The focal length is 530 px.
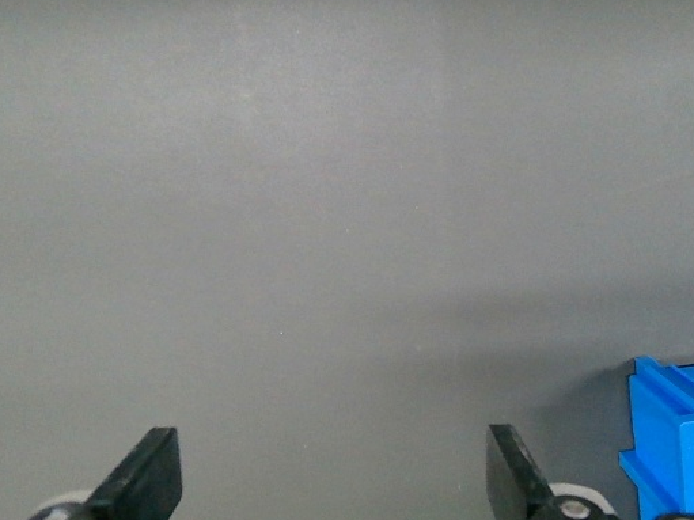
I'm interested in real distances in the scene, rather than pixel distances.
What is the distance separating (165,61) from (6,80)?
179 mm

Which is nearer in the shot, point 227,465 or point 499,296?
point 499,296

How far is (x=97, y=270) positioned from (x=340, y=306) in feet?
0.930

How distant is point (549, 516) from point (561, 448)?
1.890 feet

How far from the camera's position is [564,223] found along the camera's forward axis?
1.849ft

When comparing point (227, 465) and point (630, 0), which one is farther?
point (227, 465)

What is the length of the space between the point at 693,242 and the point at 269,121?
0.479 meters

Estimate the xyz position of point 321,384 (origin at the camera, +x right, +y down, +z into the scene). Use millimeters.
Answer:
(-30, 147, 619)

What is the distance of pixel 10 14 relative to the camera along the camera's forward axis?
0.571m

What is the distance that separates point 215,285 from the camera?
0.608m

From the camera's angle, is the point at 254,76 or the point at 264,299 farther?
the point at 264,299

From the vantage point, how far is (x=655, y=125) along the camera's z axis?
1.767 ft

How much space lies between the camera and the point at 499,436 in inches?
5.43

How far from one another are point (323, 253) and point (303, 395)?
17.3 centimetres

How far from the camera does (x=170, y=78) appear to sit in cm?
57.0

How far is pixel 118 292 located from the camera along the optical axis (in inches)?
24.34

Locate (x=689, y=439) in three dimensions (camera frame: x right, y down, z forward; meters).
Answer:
(0.297, 0.156, 0.441)

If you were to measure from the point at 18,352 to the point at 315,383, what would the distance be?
0.360 metres

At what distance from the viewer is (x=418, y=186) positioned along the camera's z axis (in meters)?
0.570

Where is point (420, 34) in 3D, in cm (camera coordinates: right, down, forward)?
(7.6, -23.4, 54.2)

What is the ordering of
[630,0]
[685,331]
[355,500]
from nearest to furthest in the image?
[630,0]
[685,331]
[355,500]

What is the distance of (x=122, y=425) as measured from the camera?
64.9 centimetres

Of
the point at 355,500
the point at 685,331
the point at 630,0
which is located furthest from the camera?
the point at 355,500
